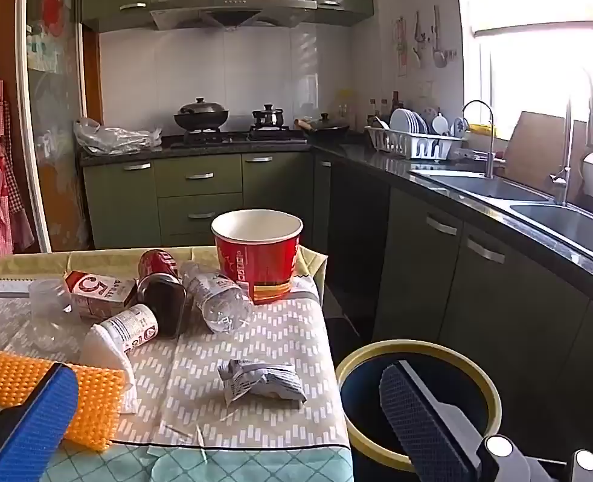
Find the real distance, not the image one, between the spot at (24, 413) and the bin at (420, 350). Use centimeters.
~53.7 centimeters
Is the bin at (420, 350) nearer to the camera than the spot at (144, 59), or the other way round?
The bin at (420, 350) is closer to the camera.
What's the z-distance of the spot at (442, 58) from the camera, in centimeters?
159.7 centimeters, roughly.
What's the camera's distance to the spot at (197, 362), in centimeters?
40.2 centimeters or so.
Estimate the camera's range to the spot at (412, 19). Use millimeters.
It's roughly 1733 millimeters from the lens.
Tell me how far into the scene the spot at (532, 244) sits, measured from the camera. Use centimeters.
The depth is 62.1 centimeters.
